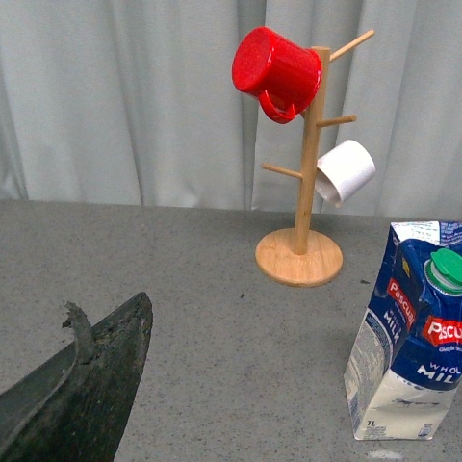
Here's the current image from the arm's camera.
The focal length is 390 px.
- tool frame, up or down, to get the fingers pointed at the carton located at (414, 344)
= down
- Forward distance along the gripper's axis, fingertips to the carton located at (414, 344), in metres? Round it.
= 0.12
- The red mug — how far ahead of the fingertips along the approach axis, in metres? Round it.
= 0.32
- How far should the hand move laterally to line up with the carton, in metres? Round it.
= right: 0.09
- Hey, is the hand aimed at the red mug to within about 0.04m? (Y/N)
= Y
